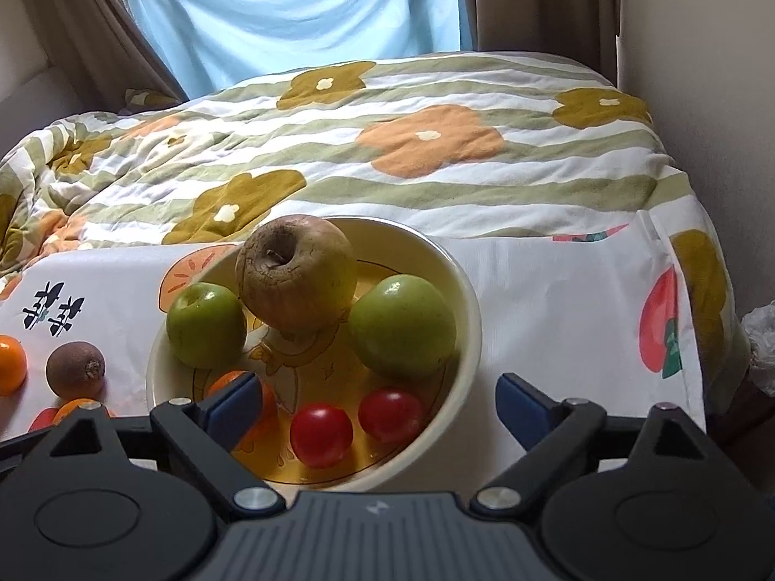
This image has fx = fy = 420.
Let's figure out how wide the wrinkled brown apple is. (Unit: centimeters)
7.1
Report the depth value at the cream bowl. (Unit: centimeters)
22.9
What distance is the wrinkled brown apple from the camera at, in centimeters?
22.0
